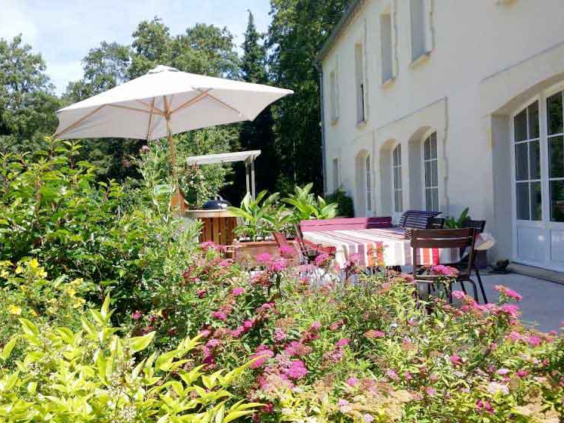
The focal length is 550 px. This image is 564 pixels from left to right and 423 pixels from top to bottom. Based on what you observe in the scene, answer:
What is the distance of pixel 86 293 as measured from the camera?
327 centimetres

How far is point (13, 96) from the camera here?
32.1 m

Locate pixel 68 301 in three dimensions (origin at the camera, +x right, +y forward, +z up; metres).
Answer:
(-1.05, 2.72, -0.44)

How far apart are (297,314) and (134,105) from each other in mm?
5111

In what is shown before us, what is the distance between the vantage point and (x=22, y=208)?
3.45 metres

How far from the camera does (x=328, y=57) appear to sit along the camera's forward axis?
17368 millimetres

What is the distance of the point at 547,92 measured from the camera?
605 centimetres

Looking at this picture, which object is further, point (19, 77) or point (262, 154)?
point (19, 77)

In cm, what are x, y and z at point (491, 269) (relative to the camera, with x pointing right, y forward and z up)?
(261, 678, -72)

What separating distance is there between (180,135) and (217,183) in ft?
8.86

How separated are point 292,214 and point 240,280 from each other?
5.66 metres

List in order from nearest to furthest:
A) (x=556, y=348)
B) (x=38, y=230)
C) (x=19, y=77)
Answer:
(x=556, y=348), (x=38, y=230), (x=19, y=77)

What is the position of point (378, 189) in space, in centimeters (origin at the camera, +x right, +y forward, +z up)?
(208, 1178, 46)

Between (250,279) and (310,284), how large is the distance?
476 millimetres

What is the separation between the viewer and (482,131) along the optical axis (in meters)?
7.07

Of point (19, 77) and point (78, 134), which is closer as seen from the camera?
point (78, 134)

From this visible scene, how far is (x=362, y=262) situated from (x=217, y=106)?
11.8 ft

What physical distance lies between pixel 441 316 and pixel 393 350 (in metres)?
0.41

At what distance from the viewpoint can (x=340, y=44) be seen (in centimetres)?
1551

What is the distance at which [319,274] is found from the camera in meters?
3.67

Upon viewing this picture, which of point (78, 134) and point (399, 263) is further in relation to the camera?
point (78, 134)

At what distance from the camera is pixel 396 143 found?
11133mm

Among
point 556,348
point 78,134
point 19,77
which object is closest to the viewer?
point 556,348
